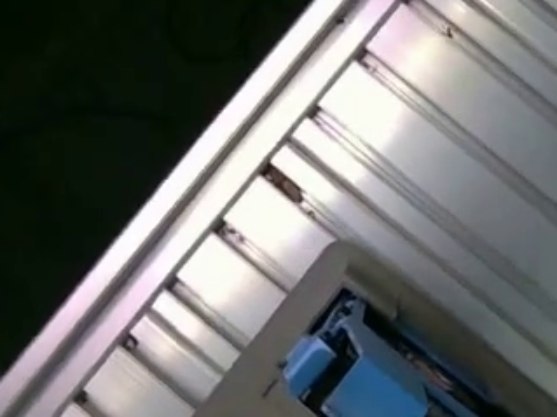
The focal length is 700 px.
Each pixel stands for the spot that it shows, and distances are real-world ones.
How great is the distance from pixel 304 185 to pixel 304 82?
2.18 inches

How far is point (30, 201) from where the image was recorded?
4.247 feet

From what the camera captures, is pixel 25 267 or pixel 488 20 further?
pixel 25 267

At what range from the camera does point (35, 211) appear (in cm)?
129.3

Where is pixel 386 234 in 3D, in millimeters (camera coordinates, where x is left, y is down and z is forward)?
(-58, 14, 366)

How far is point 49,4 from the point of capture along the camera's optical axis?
4.201 ft

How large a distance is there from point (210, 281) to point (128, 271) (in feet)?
0.154

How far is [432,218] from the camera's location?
14.27 inches

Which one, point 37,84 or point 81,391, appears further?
point 37,84

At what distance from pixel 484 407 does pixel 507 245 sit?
84 mm

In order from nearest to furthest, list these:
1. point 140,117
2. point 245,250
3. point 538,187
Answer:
point 538,187 < point 245,250 < point 140,117

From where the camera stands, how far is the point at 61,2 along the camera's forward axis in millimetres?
1277

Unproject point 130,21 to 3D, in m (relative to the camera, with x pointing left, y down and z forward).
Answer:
(0.259, -0.331, 1.257)

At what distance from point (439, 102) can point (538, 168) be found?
0.064 metres

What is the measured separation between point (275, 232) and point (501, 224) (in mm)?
121

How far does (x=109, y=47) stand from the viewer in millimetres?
1264

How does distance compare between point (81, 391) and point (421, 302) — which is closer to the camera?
point (421, 302)

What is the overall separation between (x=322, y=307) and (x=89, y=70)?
1021 millimetres

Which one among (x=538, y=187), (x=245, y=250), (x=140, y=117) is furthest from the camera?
(x=140, y=117)

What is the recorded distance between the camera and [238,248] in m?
0.383

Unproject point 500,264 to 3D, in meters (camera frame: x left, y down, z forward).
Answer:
(-0.117, 0.030, 0.356)

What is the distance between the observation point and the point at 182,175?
15.06 inches

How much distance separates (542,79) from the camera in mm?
352
